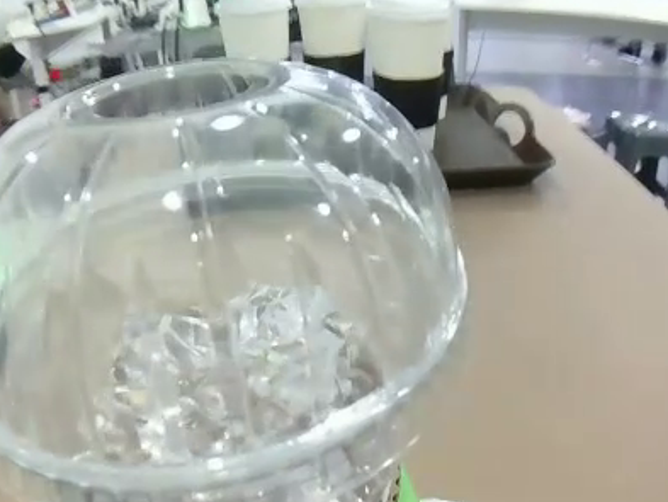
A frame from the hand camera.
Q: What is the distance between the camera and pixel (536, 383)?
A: 36.9 cm
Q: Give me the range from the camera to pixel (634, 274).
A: 46.6 cm
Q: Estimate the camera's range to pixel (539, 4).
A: 176.4 cm
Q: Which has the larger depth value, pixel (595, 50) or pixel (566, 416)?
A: Pixel (595, 50)
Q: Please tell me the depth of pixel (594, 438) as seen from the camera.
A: 32.6 cm
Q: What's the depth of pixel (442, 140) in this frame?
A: 71.0 cm
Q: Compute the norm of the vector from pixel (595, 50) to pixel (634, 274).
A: 507.3 cm
